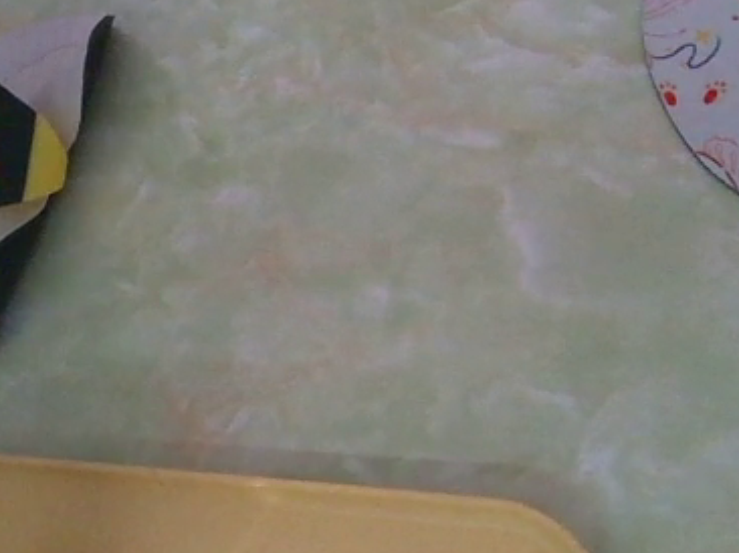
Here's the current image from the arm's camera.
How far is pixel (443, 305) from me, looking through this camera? 284 millimeters
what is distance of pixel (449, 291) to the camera 285 millimeters
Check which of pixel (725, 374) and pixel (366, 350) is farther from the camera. Pixel (366, 350)
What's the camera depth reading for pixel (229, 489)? 283 millimeters
